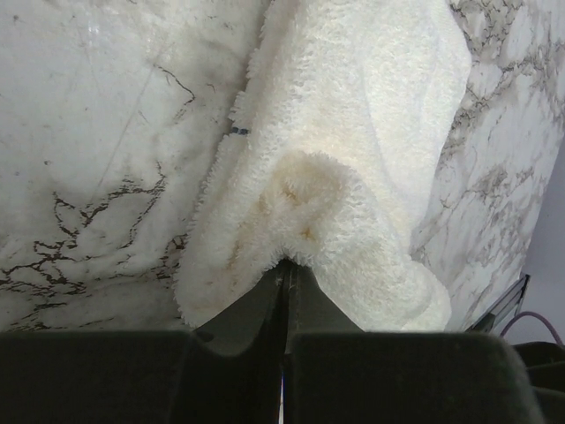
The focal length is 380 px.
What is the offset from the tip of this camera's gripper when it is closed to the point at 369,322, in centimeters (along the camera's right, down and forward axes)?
(3.4, 2.6, 0.9)

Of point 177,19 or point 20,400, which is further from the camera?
point 177,19

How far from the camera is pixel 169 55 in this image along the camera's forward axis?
0.11 metres

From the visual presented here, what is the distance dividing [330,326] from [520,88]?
1.263 ft

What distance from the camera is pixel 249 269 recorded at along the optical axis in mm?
133

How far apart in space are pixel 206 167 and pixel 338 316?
0.229 feet

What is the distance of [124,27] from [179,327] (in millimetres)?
98

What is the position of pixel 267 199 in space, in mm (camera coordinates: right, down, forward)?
(-5, -4, 135)

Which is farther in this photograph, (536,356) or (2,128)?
(536,356)

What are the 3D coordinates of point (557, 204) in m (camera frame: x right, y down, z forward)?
(0.493, -0.014, 0.650)

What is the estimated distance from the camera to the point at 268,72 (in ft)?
0.42

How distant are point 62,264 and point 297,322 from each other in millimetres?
68

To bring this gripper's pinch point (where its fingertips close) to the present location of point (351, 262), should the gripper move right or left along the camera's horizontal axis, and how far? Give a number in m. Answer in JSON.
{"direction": "right", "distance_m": 0.024}

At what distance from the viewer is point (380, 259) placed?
0.469ft

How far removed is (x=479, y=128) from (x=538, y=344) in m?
0.17

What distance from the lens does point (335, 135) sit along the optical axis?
0.15 meters

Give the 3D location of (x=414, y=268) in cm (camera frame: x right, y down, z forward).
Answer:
(5.6, 2.4, 15.9)

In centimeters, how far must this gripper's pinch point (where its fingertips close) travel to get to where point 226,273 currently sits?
2.5

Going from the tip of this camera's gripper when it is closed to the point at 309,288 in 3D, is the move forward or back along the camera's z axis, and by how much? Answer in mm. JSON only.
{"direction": "back", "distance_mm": 43}

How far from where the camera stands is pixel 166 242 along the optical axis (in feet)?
0.42

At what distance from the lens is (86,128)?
101 mm

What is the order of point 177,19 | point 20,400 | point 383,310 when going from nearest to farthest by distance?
point 20,400 → point 177,19 → point 383,310

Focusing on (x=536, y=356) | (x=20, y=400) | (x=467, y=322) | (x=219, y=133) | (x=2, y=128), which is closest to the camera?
(x=20, y=400)

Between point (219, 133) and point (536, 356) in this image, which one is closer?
point (219, 133)

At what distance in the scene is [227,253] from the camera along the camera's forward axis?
0.14 meters

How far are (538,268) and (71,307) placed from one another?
80.0 centimetres

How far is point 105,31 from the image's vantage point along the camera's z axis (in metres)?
0.10
